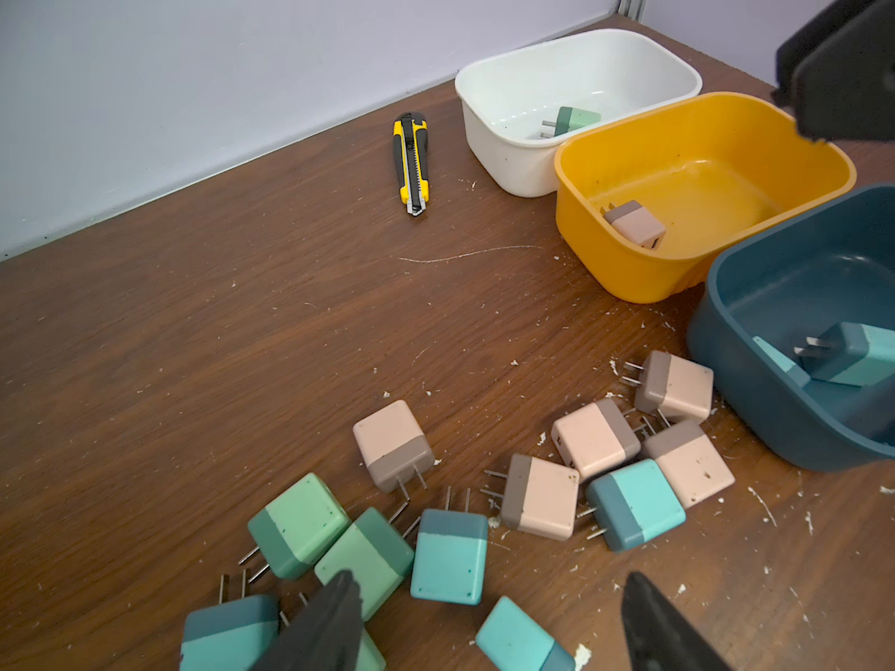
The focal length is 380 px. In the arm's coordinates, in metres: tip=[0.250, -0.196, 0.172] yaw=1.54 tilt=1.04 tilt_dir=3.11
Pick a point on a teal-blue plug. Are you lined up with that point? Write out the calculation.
Teal-blue plug: pixel (858, 353)
Where the gripper would land if lowered vertically: (484, 606)
Error right in the image ≈ 0.259 m
Error up in the image ≈ 0.137 m
Image right, in the arm's axes = (cos(yaw), sin(yaw)) = (cos(1.54), sin(1.54)) = (0.031, 1.000)
Image up, in the arm's axes = (-sin(yaw), cos(yaw)) = (-1.000, 0.031)
Move = error right × image right + error up × image up = 0.259 × (0.031, 1.000) + 0.137 × (-1.000, 0.031) = (-0.129, 0.263) m
Target = tip + move = (0.250, -0.196) + (-0.129, 0.263) = (0.121, 0.067) m
Distance to move = √((-0.129)² + 0.263²) = 0.293 m
Lined up (within 0.02 m)? 0.293 ≥ 0.02, so no
